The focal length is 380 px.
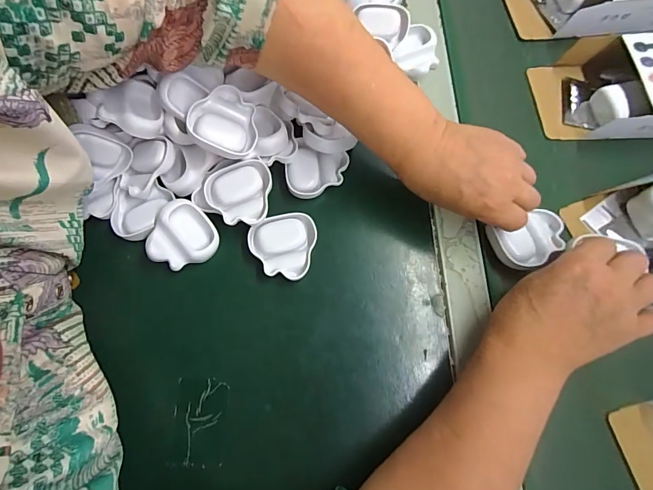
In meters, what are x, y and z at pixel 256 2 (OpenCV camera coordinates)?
(-0.048, -0.164, 0.251)

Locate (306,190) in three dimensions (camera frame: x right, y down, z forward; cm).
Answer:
(-2.0, -5.3, 36.7)

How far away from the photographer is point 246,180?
13.88 inches

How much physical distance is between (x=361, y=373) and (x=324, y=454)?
2.82 inches

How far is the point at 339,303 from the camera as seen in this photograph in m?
0.349

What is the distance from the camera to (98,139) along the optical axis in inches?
12.46

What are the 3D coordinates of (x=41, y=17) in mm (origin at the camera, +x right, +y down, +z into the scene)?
(-152, -121, 184)

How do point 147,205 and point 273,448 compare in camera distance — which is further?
point 147,205

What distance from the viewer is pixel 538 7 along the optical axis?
0.482 meters

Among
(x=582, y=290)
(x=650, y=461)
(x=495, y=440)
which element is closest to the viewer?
(x=495, y=440)

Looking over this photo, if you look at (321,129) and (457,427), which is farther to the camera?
(321,129)

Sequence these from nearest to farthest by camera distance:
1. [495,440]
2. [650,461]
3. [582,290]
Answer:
1. [495,440]
2. [582,290]
3. [650,461]

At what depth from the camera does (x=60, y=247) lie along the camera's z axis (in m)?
0.259

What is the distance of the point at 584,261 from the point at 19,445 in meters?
0.379

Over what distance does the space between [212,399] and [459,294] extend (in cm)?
24.0

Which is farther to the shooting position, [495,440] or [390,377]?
[390,377]

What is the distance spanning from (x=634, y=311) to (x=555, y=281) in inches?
2.11

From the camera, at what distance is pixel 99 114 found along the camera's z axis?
0.301 m

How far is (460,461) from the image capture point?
261 millimetres

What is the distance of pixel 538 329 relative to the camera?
0.295 m

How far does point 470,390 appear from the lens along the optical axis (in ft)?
0.939

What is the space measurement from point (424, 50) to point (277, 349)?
1.167 ft

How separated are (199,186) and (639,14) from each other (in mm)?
509
